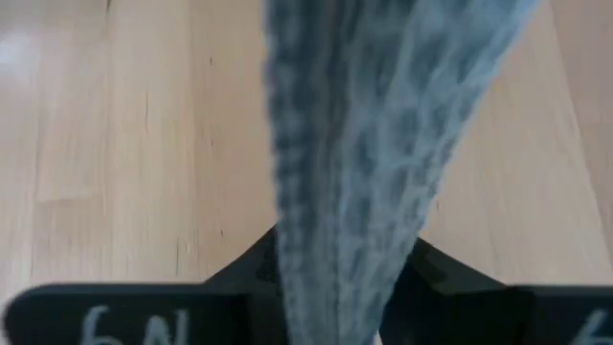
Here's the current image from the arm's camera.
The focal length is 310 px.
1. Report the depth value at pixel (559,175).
Around 13.7 cm
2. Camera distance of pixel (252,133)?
Around 15.9 cm
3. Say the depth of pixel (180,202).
Around 15.9 cm
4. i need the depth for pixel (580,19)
Around 14.6 cm
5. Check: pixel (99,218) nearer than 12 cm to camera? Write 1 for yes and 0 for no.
0
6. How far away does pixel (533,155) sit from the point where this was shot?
Around 14.0 cm
